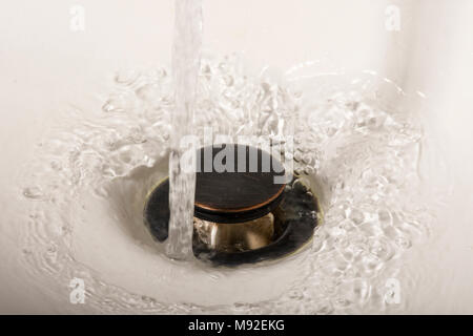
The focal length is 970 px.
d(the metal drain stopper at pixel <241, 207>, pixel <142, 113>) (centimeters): 6.9
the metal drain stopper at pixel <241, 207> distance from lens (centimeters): 33.2
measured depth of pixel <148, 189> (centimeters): 36.3
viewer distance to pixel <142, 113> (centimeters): 37.7
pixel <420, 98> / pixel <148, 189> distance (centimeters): 11.0
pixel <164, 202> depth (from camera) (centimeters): 35.8
